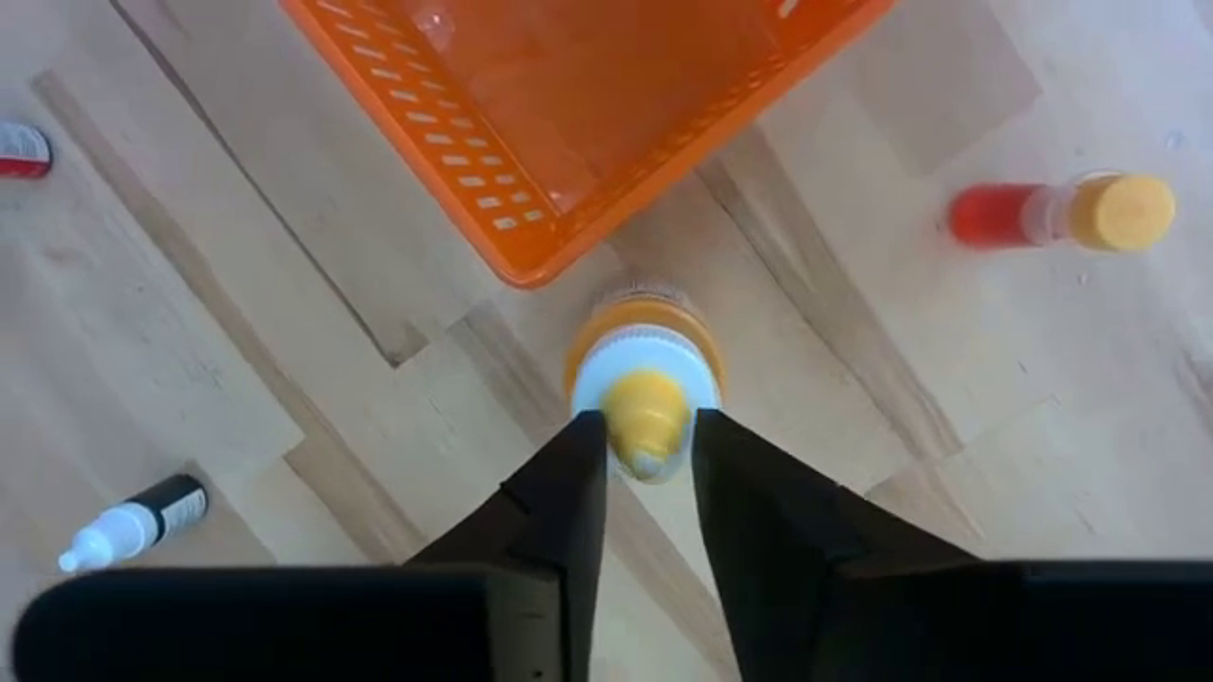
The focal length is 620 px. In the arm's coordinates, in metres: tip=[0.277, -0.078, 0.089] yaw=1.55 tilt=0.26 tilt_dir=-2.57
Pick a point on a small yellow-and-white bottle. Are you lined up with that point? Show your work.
Small yellow-and-white bottle: at (647, 366)
Spot straight below the gripper: (664, 445)
Gap right in the image ≈ -0.003 m
Gap up in the image ≈ 0.014 m
Image right, in the arm's axes = (cos(yaw), sin(yaw)) = (cos(1.55), sin(1.55)) = (0.021, 1.000)
Image up, in the arm's axes = (-sin(yaw), cos(yaw)) = (-1.000, 0.021)
Move = gap right × image right + gap up × image up = -0.003 × (0.021, 1.000) + 0.014 × (-1.000, 0.021) = (-0.014, -0.003) m
Target = tip + move = (0.277, -0.078) + (-0.014, -0.003) = (0.263, -0.081) m
Length of the move = √((-0.014)² + (-0.003)²) = 0.014 m
Lined up (within 0.02 m)? 0.014 < 0.02, so yes
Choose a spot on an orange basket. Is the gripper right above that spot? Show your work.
Orange basket: at (550, 105)
Spot straight below the gripper: (664, 445)
Gap right in the image ≈ -0.042 m
Gap up in the image ≈ 0.080 m
Image right, in the arm's axes = (cos(yaw), sin(yaw)) = (cos(1.55), sin(1.55)) = (0.021, 1.000)
Image up, in the arm's axes = (-sin(yaw), cos(yaw)) = (-1.000, 0.021)
Move = gap right × image right + gap up × image up = -0.042 × (0.021, 1.000) + 0.080 × (-1.000, 0.021) = (-0.081, -0.040) m
Target = tip + move = (0.277, -0.078) + (-0.081, -0.040) = (0.196, -0.118) m
Length of the move = √((-0.081)² + (-0.040)²) = 0.090 m
Lined up (within 0.02 m)? 0.090 ≥ 0.02, so no
